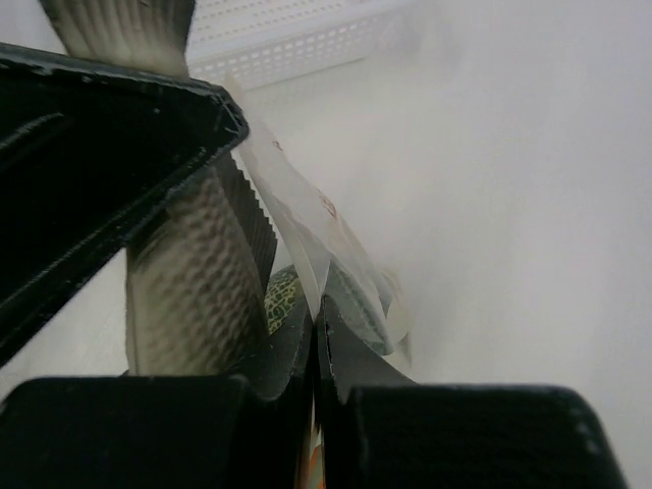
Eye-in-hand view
1. Depth to pixel x=608, y=28, please.
460 millimetres.
2. Pixel x=247, y=86 or pixel x=49, y=374: which one is nearer the camera?
Pixel x=49, y=374.
3. Pixel x=133, y=150 closer than pixel x=589, y=58?
Yes.
4. Please tell me the depth of pixel x=315, y=110 as seen from the camera.
425 millimetres.
